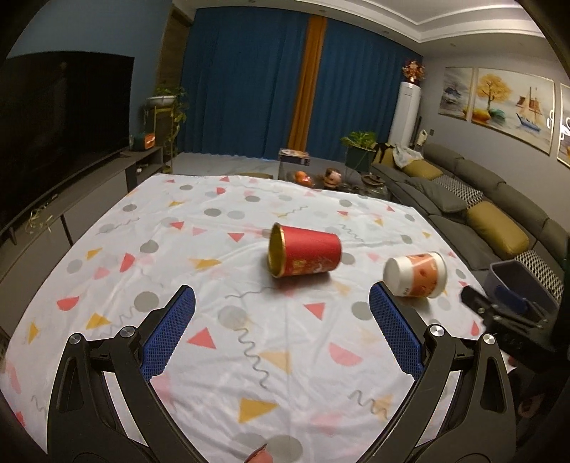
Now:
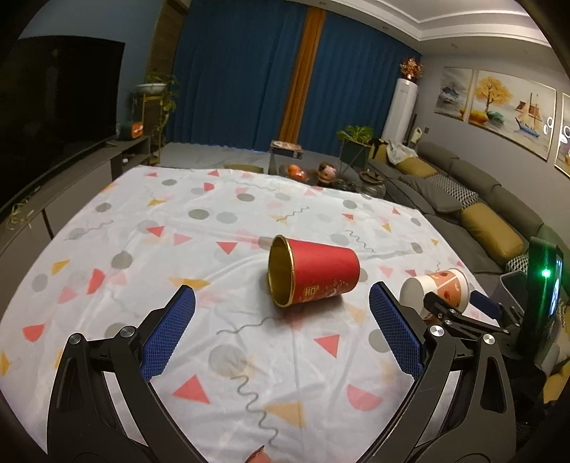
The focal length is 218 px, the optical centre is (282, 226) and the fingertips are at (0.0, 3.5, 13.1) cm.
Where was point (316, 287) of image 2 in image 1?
[303, 260]
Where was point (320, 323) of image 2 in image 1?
[309, 293]
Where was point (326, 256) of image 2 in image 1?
[312, 239]
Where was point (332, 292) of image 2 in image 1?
[318, 267]
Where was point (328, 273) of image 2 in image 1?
[314, 251]
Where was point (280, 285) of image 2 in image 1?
[276, 262]
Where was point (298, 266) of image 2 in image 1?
[288, 245]
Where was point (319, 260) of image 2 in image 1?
[306, 241]
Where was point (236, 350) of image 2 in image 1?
[239, 309]
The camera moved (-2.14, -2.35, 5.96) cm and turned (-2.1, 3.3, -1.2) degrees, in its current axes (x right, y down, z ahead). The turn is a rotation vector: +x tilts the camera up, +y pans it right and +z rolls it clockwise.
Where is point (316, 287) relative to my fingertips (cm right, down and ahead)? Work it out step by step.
Match in image 1: (303, 260)
Lens distortion: small
With the camera's turn undone = (303, 260) rotated by (2.1, -3.3, 1.2) degrees = (290, 252)
Shift in y = 252 − 287 = -35 px
Pixels from centre = 252 − 226 = 26 px
Depth = (focal length × move down − pixels from centre × move ahead) / shift = (218 × (-2.35) − 26 × 5.96) / (-35) = (-512.3 − 154.96) / (-35) = -667.26 / (-35) = 19.1 cm
Right of the camera ≈ 3.1 cm
Down from the camera ≈ 5.5 cm
Offset = (right, down, depth) − fingertips = (3.1, 5.5, 19.1) − (0.0, 3.5, 13.1) = (3.1, 2.0, 6.0) cm
Between the fingers? no
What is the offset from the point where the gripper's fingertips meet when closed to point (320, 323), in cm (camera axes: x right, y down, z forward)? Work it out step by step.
Match in image 1: (309, 293)
Lens distortion: too large to triangulate
Estimated depth ≈ 19.7 cm
Right of the camera ≈ 3.7 cm
Down from the camera ≈ 9.6 cm
Offset = (right, down, depth) − fingertips = (3.7, 9.6, 19.7) − (0.0, 3.5, 13.1) = (3.7, 6.1, 6.6) cm
Between the fingers? no
